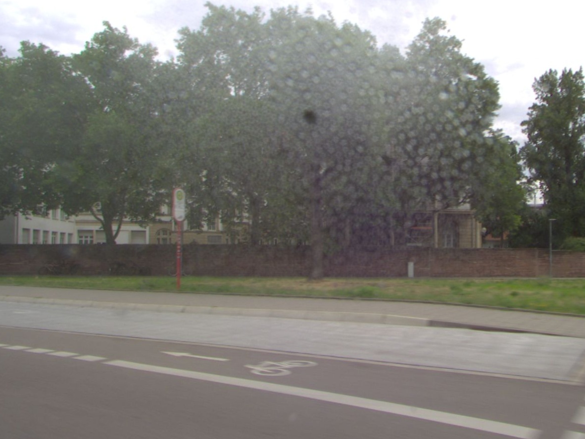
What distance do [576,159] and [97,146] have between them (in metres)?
49.3

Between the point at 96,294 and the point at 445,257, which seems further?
the point at 445,257

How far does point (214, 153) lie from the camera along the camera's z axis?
31.0m

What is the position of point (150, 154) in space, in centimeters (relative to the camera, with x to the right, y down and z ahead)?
(-1006, -452, 3749)

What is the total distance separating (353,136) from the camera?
18729mm

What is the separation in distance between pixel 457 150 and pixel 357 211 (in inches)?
416

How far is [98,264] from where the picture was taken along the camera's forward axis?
39.3 metres

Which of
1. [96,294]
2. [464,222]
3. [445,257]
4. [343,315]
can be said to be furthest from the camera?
[464,222]

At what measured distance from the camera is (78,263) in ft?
130

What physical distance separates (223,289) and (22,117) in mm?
24049

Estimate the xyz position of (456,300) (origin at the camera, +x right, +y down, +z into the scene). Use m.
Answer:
(4.32, 2.06, 12.36)

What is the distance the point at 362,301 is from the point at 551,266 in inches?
1227

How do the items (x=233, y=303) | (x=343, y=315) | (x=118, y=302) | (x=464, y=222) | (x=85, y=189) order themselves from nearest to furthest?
(x=343, y=315) < (x=233, y=303) < (x=118, y=302) < (x=85, y=189) < (x=464, y=222)

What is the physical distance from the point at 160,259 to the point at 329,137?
23.9m

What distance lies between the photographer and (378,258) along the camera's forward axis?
121ft

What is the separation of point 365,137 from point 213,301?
314 inches

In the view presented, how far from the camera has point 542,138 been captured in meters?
57.1

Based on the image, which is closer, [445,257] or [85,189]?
[85,189]

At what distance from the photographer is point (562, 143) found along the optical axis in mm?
50264

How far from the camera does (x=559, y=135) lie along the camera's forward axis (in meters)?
49.5

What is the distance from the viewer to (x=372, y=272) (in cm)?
3692

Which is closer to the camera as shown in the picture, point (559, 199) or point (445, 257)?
point (445, 257)

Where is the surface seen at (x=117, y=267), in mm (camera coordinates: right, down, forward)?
(-12940, 3489, 39002)
